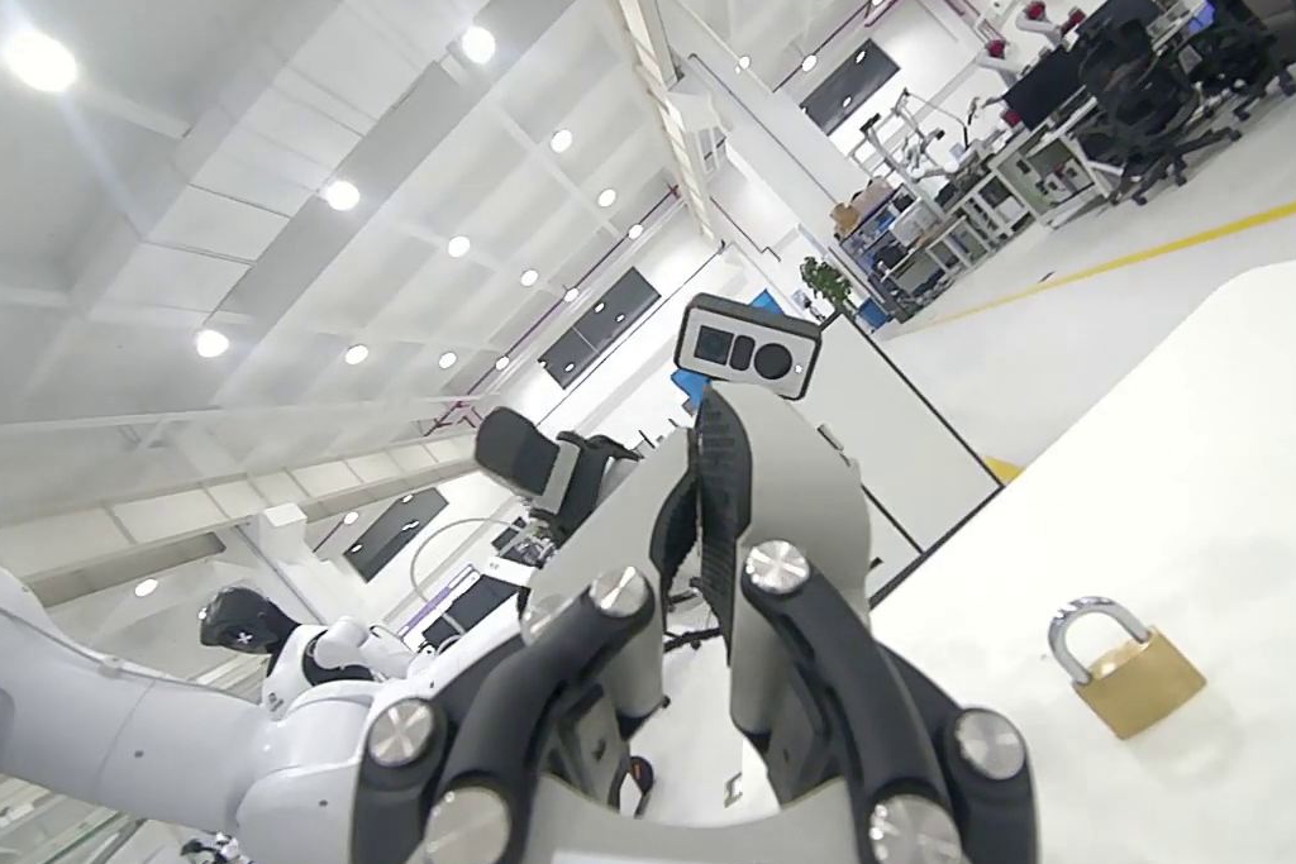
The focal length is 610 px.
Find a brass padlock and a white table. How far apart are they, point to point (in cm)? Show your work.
Brass padlock: at (1129, 678), depth ≈ 25.0 cm
White table: at (1244, 396), depth ≈ 36.5 cm
Offset in the image plane ≈ 20.8 cm
Depth offset = 36.5 - 25.0 = 11.5 cm
Distance = sqrt(offset in the image plane^2 + depth offset^2) = sqrt(20.8^2 + 11.5^2) = 23.8 cm
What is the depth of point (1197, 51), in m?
3.557
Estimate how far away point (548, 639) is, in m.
0.077
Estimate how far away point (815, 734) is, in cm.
7.6
